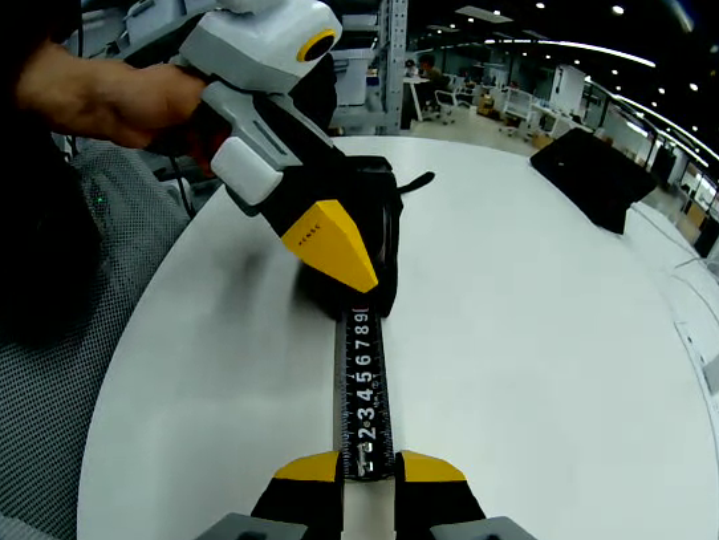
- the tape measure, width
Spell it out.
- twenty-two millimetres
